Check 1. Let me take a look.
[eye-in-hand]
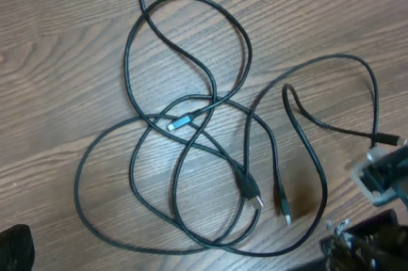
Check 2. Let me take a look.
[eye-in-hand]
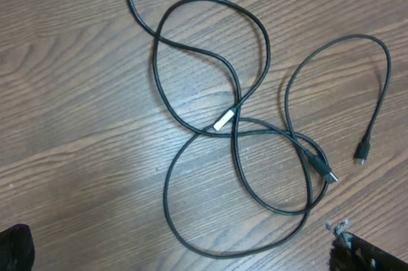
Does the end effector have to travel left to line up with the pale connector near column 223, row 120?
No
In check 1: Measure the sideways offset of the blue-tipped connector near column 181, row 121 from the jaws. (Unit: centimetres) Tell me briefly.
0.6 centimeters left, more or less.
